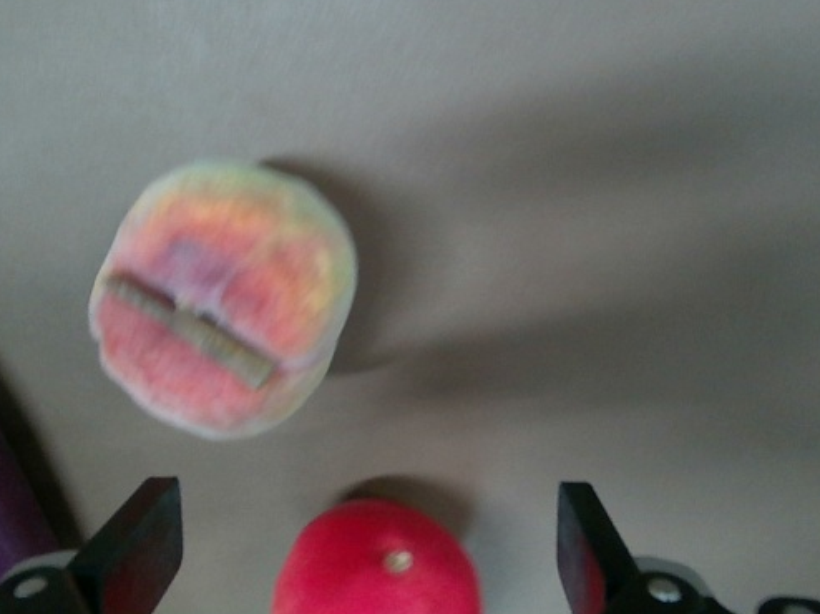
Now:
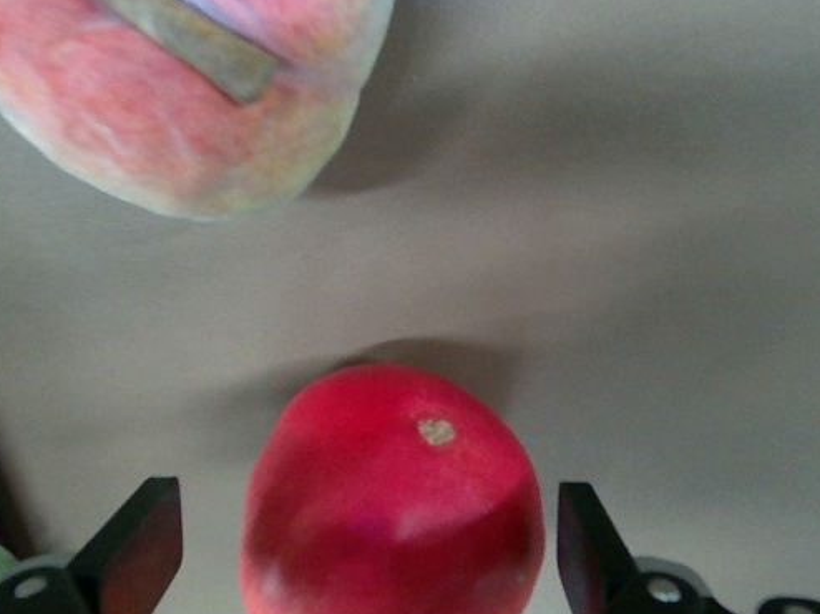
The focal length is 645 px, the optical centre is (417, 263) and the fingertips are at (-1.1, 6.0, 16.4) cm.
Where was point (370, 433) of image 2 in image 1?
[351, 563]
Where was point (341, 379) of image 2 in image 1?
[334, 518]
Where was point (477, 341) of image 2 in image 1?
[443, 475]
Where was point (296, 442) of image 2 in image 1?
[301, 568]
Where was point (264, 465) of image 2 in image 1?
[281, 582]
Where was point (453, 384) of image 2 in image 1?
[421, 514]
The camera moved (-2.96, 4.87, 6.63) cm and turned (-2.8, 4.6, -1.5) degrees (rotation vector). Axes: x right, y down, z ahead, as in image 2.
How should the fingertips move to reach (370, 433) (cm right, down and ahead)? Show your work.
In image 1: (351, 563)
Lens distortion: small
Without the rotation = (351, 563) rotated by (2.8, -4.6, 1.5) degrees = (293, 526)
Parallax in y = 526 - 433 = 93 px
Pixels from centre = 526 - 263 = 263 px
Depth = (focal length · move down - pixels from centre · move ahead) / parallax = (645 · 4.87 - 263 · 6.63) / 93 = (3141.15 - 1743.69) / 93 = 1397.46 / 93 = 15.0 cm
Right of the camera = (x - centre x) · depth / focal length = (370 - 417) · 15.0 / 645 = -1.1 cm
Down from the camera = (y - centre y) · depth / focal length = (433 - 263) · 15.0 / 645 = 4.0 cm
Offset = (right, down, depth) - fingertips = (-1.1, 4.0, 15.0) - (-1.1, 6.0, 16.4) = (0.0, -2.0, -1.4) cm
Between the fingers? no
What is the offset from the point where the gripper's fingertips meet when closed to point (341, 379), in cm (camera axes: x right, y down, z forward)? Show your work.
In image 1: (334, 518)
Lens distortion: small
Without the rotation = (334, 518) rotated by (2.8, -4.6, 1.5) degrees = (276, 483)
Parallax in y = 483 - 379 = 104 px
Pixels from centre = 483 - 263 = 220 px
Depth = (focal length · move down - pixels from centre · move ahead) / parallax = (645 · 4.87 - 220 · 6.63) / 104 = (3141.15 - 1458.6) / 104 = 1682.55 / 104 = 16.2 cm
Right of the camera = (x - centre x) · depth / focal length = (341 - 417) · 16.2 / 645 = -1.9 cm
Down from the camera = (y - centre y) · depth / focal length = (379 - 263) · 16.2 / 645 = 2.9 cm
Offset = (right, down, depth) - fingertips = (-1.9, 2.9, 16.2) - (-1.1, 6.0, 16.4) = (-0.8, -3.1, -0.2) cm
Between the fingers? no
